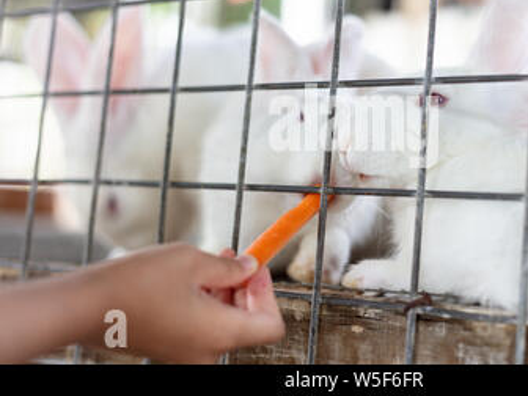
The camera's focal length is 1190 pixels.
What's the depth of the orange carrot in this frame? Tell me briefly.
I'd say 66.5 cm.

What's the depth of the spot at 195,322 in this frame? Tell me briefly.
I'd say 55.9 cm.

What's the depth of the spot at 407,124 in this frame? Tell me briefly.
I'd say 70.2 cm.

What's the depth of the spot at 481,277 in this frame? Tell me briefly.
I'd say 64.8 cm.

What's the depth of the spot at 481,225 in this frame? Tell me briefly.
I'd say 66.0 cm.

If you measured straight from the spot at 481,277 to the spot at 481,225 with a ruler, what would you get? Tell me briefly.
3.0 cm or so.

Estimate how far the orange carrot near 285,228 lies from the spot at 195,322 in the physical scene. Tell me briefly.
I'd say 11.8 cm.

